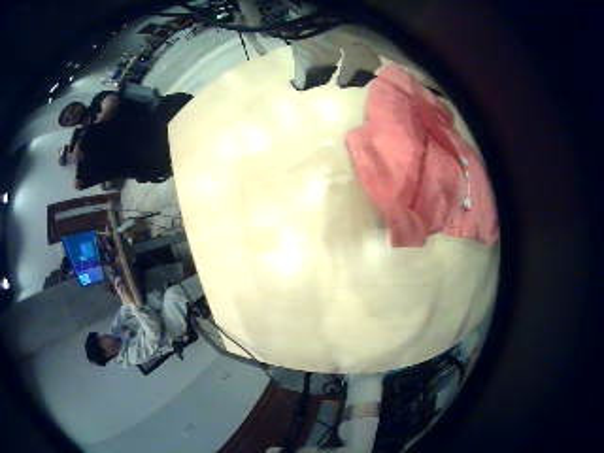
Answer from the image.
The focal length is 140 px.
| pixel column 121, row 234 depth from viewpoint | 73 cm |
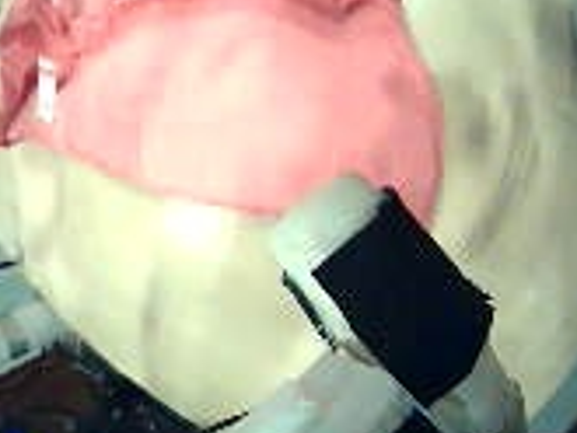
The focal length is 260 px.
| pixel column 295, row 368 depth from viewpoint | 27 cm |
